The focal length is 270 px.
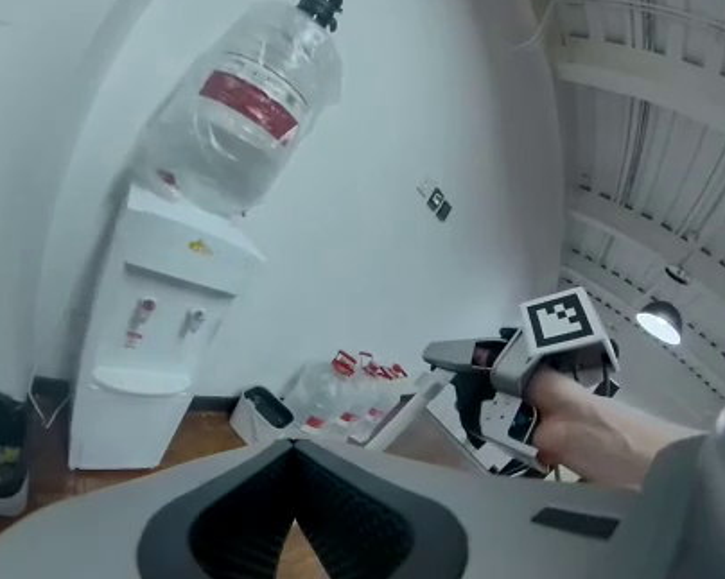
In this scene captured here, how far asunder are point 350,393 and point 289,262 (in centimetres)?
71.4

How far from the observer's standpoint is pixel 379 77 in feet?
2.706

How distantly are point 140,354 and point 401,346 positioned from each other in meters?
1.581

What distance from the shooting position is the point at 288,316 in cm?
106.2

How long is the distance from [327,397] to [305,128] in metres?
1.071

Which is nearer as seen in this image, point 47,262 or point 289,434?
point 47,262

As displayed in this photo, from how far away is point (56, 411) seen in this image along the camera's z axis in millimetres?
481

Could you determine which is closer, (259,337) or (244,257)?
(244,257)

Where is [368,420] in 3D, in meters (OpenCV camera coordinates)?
(0.063, 0.799, 1.577)

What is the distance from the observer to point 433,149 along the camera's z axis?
3.814 ft

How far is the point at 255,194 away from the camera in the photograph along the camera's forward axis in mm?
532

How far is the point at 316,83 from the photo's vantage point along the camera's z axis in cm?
47.1

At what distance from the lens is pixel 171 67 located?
16.74 inches

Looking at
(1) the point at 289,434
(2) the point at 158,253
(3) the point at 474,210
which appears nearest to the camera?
(2) the point at 158,253

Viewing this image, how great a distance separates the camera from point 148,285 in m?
0.398

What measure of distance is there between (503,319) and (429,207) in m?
2.566

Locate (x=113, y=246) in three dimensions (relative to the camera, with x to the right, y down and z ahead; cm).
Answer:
(-40.4, -7.7, 32.4)

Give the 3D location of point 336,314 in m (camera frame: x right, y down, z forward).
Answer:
(-0.118, 0.116, 1.245)

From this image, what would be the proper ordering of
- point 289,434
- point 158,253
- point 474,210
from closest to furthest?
point 158,253, point 289,434, point 474,210

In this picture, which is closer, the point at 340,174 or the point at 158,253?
the point at 158,253

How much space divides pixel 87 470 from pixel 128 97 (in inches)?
42.40

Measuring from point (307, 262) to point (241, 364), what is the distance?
1.698 feet

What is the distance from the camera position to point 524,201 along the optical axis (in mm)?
2119
